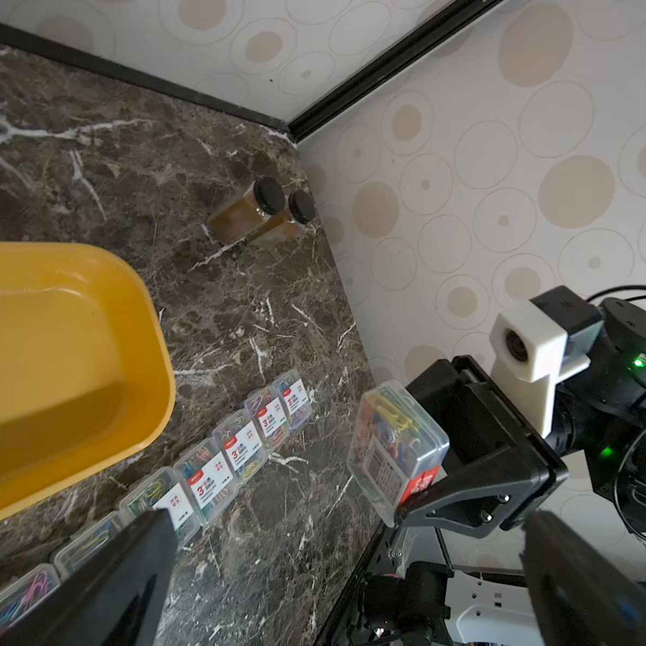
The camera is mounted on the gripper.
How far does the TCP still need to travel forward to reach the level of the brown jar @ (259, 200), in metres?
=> About 0.396 m.
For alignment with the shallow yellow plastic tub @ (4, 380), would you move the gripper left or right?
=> Left.
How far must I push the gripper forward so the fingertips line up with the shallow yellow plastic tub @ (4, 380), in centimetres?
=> About 16.9 cm.
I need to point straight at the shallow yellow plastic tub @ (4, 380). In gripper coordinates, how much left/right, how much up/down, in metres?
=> Left: 0.265 m, down: 0.075 m.
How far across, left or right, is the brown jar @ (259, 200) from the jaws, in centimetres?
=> Left: 10.5 cm.
